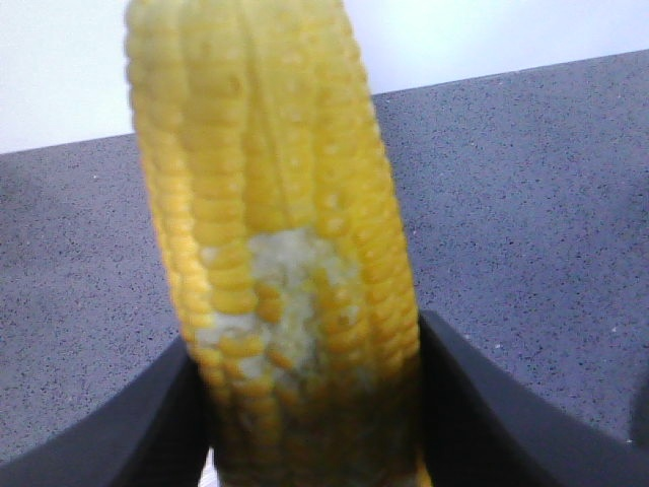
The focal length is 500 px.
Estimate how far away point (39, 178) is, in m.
0.542
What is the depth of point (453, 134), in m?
0.487
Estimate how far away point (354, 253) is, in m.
0.089
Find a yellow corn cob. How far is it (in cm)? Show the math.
Position in the image: (276, 210)
Opposite edges: (165, 264), (399, 217)
Apparent size = √((399 - 165)² + (264 - 217)²) = 239 px
True size ≈ 4.4 cm
Distance = focal length · true size / apparent size = 500 · 4.4 / 239 = 9.2 cm
